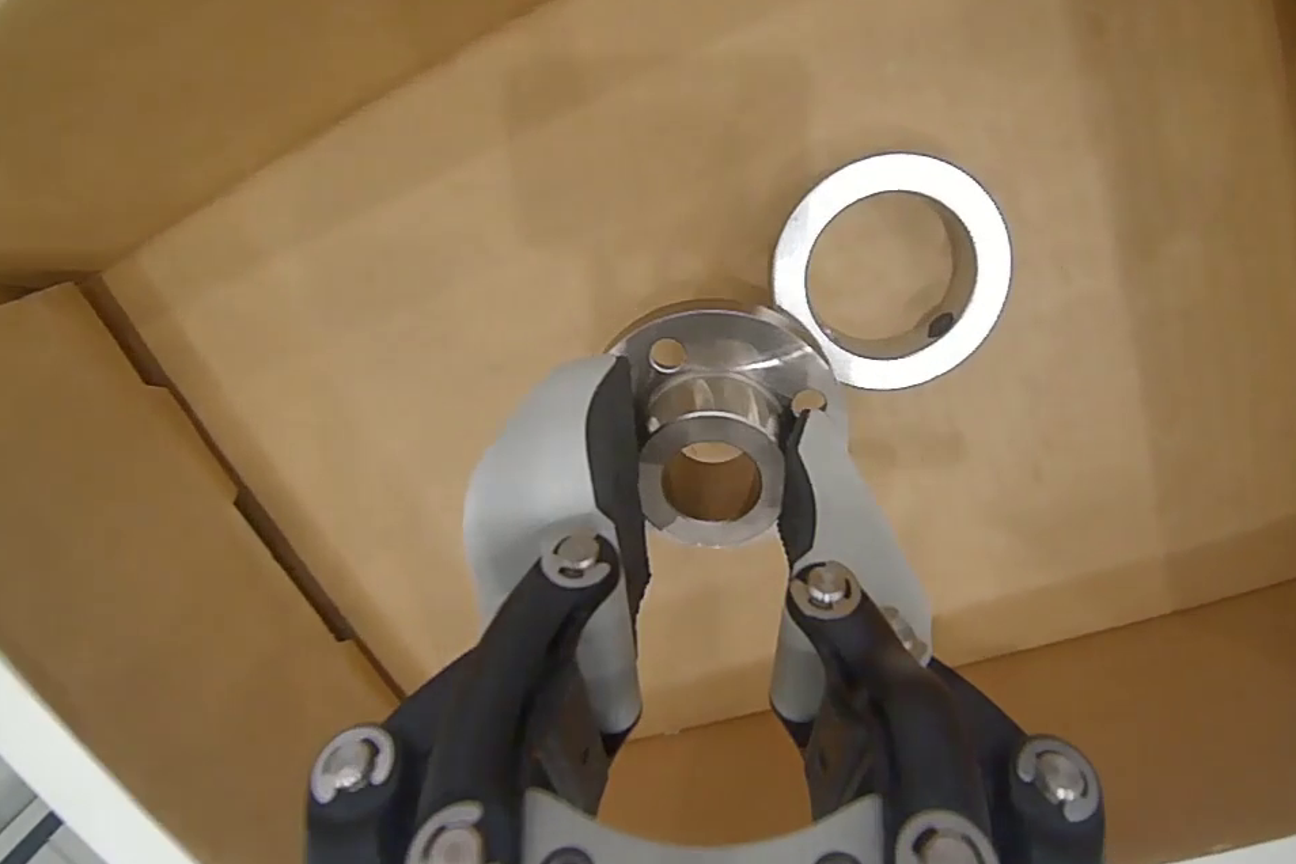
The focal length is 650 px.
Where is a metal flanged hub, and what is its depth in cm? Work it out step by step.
Location: (720, 375)
Edges: (713, 301), (758, 535)
Span in the image = sqrt((758 - 713)^2 + (535 - 301)^2) = 238 px
Physical span ≈ 4.9 cm
Depth = focal length * physical span / span in the image = 650 * 4.9 / 238 = 13.4 cm
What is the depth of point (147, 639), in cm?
16.5
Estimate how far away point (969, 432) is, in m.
0.163
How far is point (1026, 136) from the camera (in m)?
0.136
